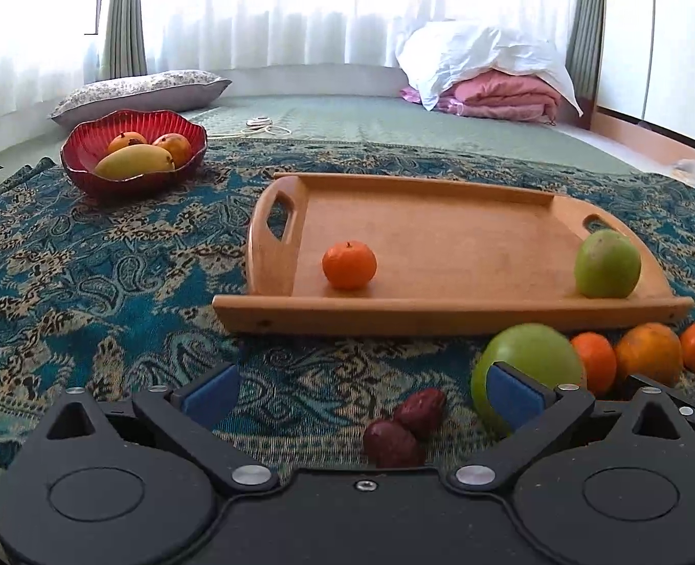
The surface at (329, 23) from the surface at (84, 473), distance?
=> About 179.0 centimetres, straight-line.
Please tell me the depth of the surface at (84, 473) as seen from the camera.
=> It's 5.2 centimetres away.
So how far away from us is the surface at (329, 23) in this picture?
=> That's 140.5 centimetres.
